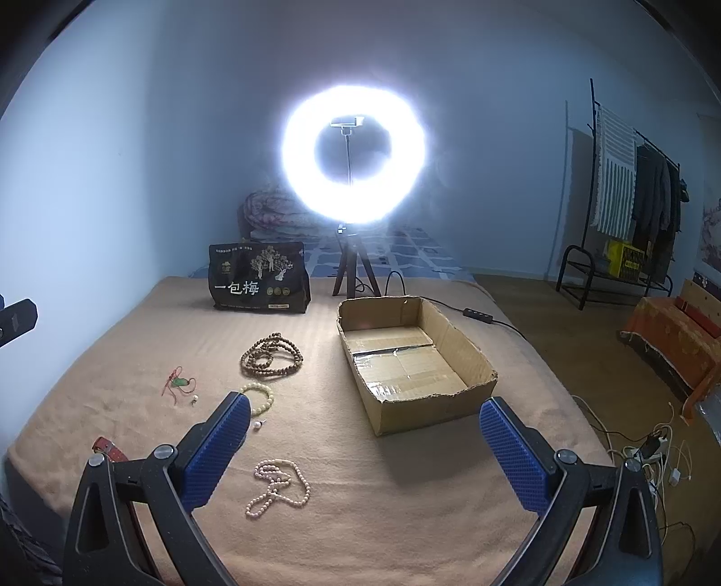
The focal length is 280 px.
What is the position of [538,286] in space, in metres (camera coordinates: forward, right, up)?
(1.807, 1.341, 0.212)

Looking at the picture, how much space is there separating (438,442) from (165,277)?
2.911 feet

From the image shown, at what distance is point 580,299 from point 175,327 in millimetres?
2166

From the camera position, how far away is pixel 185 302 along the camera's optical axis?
618mm

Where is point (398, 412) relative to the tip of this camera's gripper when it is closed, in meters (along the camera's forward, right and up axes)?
(0.160, 0.038, -0.072)

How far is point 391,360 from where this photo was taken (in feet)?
1.460

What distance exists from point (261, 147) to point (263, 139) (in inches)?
2.74

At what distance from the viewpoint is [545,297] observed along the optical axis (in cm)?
161.6

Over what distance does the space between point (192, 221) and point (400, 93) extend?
1.443 m

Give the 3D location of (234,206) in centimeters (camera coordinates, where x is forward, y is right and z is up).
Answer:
(115.9, -61.8, 51.4)

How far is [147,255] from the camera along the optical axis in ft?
2.052

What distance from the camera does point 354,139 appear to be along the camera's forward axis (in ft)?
1.546

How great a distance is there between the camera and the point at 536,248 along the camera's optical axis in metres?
1.813

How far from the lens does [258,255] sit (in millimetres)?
566

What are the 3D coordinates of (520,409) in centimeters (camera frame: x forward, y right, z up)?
(34.1, 23.0, -14.0)

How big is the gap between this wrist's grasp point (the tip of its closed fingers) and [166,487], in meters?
0.097

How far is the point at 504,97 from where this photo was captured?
4.238 feet

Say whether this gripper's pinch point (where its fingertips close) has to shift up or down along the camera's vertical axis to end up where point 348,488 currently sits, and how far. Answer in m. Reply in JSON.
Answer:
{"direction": "down", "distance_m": 0.145}

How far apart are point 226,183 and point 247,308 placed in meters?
0.817

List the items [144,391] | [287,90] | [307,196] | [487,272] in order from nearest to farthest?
[144,391] → [307,196] → [287,90] → [487,272]

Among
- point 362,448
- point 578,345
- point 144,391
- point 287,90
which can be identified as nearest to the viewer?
point 362,448

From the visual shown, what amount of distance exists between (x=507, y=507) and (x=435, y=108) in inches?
76.44

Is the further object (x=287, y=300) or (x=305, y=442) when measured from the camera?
(x=287, y=300)

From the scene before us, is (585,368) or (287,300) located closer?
(287,300)

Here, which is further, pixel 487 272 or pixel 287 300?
pixel 487 272

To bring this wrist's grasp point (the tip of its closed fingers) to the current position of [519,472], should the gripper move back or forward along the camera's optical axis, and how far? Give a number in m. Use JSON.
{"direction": "back", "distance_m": 0.061}

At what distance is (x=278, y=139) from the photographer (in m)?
1.372
